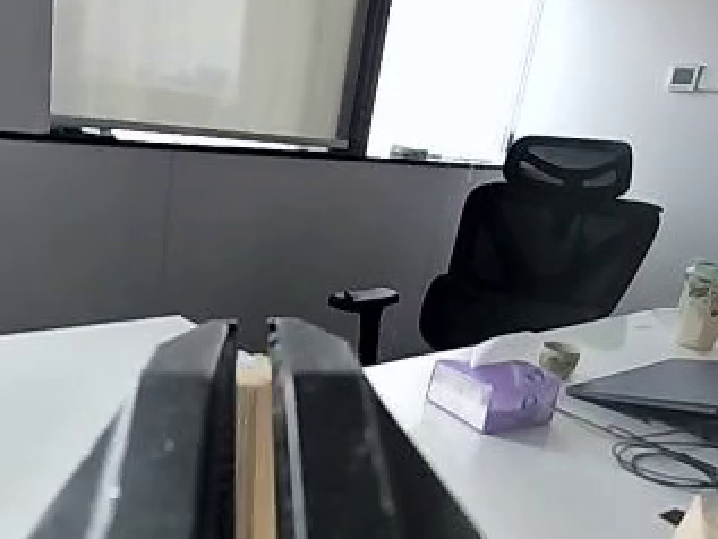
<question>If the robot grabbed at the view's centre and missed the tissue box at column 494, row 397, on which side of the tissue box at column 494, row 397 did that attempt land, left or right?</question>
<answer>left</answer>
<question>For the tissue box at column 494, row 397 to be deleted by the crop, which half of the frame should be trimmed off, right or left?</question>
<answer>right</answer>
